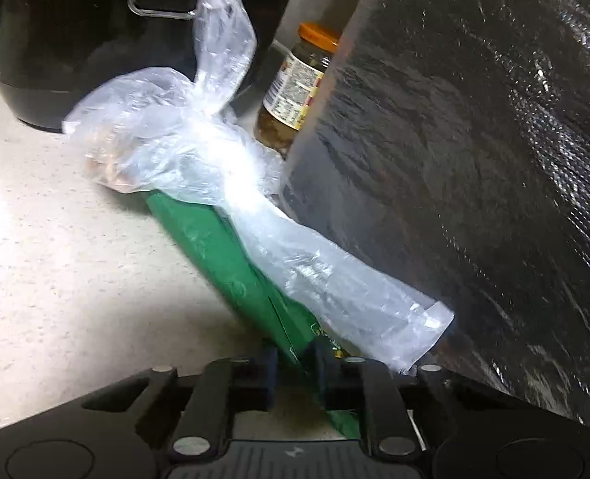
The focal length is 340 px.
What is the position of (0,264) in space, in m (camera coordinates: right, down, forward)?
(-0.155, 0.011, 0.133)

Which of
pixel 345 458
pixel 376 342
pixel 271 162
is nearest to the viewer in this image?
pixel 345 458

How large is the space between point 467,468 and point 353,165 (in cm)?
13.2

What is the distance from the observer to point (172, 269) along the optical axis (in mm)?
180

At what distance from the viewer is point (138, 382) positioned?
0.242ft

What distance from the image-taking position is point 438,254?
122 mm

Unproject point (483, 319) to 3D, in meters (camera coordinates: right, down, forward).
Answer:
(0.067, 0.028, 0.107)

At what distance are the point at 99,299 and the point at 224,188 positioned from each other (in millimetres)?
86

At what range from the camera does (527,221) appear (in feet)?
0.300

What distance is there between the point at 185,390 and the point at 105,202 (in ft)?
0.514

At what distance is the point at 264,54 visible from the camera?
27.4 centimetres

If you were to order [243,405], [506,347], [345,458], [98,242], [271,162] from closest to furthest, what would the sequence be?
[345,458] < [243,405] < [506,347] < [98,242] < [271,162]

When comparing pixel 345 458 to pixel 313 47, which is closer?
pixel 345 458

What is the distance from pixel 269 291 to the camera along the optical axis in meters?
0.149

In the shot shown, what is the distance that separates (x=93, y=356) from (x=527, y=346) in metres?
0.174

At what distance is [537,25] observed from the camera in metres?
0.073

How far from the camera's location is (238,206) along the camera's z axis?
17.0cm

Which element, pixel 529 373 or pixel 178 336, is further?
pixel 178 336

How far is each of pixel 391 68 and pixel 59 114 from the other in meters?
0.228

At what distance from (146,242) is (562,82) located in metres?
0.205

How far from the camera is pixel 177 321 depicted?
0.162m

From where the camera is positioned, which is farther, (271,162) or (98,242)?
(271,162)

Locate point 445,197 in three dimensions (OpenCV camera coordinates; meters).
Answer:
(0.054, -0.016, 0.117)
